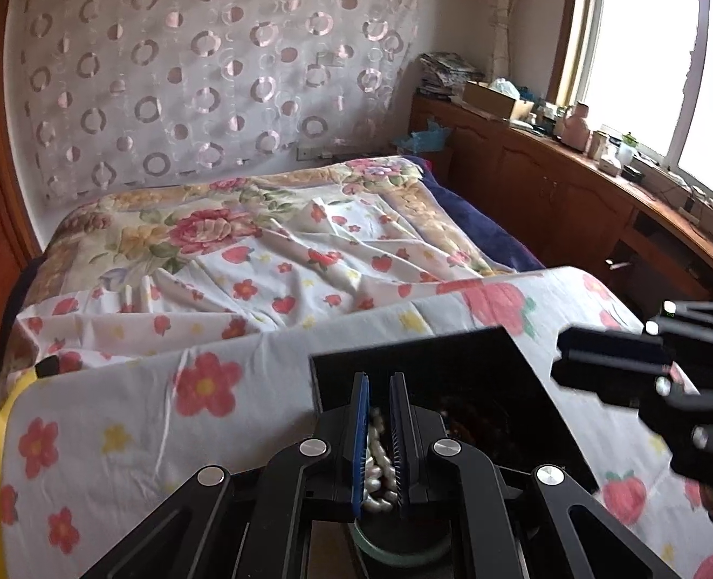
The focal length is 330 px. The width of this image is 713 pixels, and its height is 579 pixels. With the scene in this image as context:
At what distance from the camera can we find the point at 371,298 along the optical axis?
2.198 feet

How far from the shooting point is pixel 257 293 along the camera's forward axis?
681 millimetres

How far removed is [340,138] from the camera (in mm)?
1852

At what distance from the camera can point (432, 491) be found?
66mm

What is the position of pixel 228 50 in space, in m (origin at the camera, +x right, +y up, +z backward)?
(-0.674, 1.212, -1.275)

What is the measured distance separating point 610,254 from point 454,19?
5.697 feet

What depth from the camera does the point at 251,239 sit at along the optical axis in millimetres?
832

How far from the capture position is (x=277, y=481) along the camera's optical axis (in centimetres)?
6.7

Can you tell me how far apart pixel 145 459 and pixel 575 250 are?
1.49m

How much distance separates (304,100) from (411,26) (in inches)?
31.57

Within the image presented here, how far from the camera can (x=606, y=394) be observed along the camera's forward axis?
96 millimetres

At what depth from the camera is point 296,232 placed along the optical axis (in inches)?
33.70

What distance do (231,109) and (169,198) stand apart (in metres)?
0.84

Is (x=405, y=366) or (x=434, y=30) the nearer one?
(x=405, y=366)

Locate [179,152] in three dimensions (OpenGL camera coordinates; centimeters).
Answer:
(-97.2, 74.6, -151.0)

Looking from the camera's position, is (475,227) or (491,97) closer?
(475,227)

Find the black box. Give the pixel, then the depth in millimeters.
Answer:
(515, 365), 186 millimeters

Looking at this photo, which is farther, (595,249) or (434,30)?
(434,30)
